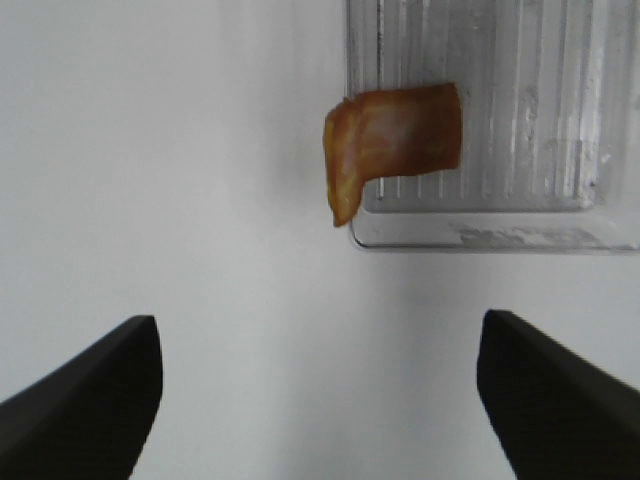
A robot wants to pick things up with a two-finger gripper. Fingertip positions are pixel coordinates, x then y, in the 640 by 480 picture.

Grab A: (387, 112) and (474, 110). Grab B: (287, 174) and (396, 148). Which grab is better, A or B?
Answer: B

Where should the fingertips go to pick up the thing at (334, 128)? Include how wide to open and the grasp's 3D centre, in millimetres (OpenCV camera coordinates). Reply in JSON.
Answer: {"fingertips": [[299, 159], [382, 156]], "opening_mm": 34, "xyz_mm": [9, -24, 201]}

